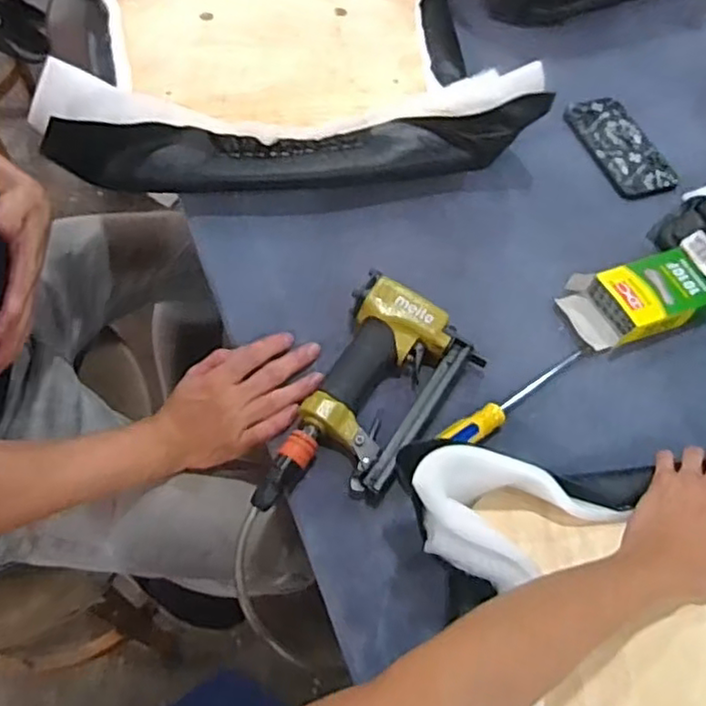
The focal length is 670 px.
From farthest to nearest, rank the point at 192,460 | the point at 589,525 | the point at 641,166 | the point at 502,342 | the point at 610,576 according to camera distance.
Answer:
the point at 641,166
the point at 502,342
the point at 192,460
the point at 589,525
the point at 610,576

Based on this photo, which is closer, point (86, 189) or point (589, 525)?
point (589, 525)

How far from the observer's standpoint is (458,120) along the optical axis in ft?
2.510

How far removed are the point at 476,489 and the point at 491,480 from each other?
0.014m

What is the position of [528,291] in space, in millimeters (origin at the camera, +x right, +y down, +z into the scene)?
(199, -69, 756)

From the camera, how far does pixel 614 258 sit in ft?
2.513

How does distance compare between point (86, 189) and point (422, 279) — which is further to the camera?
point (86, 189)

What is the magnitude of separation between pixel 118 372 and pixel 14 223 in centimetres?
30.7

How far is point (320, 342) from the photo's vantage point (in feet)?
2.325

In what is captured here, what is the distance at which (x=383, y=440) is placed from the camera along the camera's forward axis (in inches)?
24.67

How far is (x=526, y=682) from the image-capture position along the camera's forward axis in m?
0.364

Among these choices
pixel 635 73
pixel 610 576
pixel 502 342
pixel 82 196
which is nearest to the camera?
pixel 610 576

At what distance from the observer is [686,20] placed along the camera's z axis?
3.359 feet

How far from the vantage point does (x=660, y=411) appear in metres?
0.686

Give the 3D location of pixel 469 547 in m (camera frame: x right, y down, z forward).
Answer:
(0.086, 0.144, 0.488)

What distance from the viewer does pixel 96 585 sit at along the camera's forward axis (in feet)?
2.732

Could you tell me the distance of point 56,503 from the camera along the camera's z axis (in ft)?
1.872

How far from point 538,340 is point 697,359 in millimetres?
172

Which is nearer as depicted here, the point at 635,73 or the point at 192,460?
the point at 192,460

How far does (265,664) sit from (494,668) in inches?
40.20

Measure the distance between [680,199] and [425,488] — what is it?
0.560 meters

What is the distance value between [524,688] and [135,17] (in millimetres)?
897

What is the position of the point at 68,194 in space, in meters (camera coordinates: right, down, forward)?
(-0.800, -0.444, 1.908)
